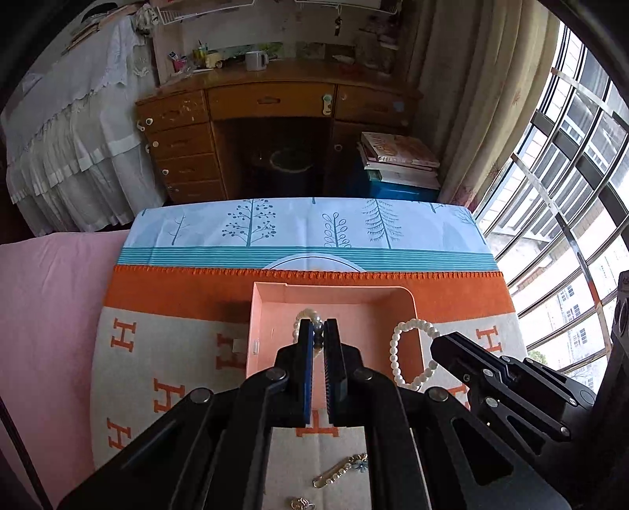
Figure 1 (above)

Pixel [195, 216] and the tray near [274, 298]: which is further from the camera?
pixel [195, 216]
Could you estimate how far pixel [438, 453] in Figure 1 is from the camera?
4.5 centimetres
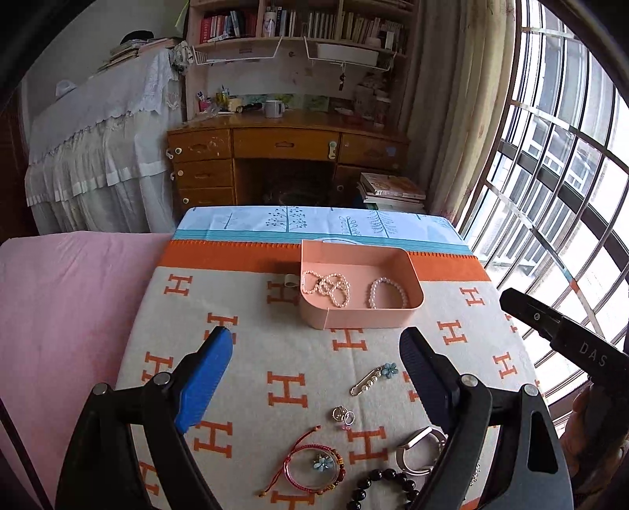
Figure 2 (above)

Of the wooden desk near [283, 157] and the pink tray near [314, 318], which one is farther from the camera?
the wooden desk
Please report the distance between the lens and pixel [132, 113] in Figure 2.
76.5 centimetres
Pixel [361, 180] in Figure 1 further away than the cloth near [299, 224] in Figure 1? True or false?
true
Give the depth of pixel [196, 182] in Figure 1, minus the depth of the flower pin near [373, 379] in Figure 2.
78.8 centimetres
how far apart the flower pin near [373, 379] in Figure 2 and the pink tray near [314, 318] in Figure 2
11.0 centimetres
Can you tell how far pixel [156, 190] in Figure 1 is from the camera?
110.9 centimetres
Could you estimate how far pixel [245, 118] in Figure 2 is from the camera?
101.7 centimetres
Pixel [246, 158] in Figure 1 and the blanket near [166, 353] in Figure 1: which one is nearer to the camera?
the blanket near [166, 353] in Figure 1
